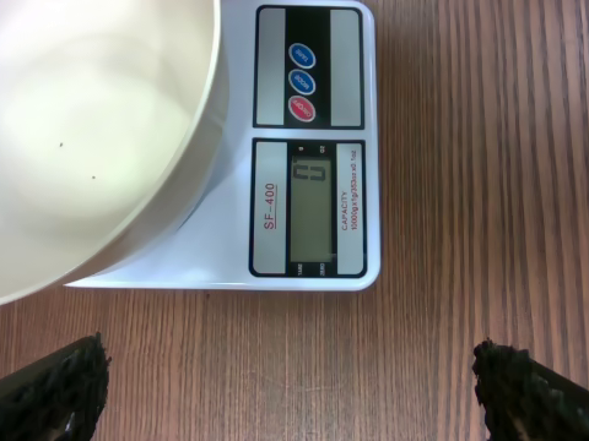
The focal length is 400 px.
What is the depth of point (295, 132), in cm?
19.8
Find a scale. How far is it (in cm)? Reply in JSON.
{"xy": [277, 233], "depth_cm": 19.1}
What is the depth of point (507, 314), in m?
0.20
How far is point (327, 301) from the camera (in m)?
0.20
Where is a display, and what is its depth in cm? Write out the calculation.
Location: (309, 169)
Endpoints: (311, 157), (311, 261)
Span in the image = 261 − 157 = 104 px
Real span ≈ 5.1 cm
Distance = focal length × real span ÷ span in the image = 400 × 5.1 ÷ 104 = 19.6 cm
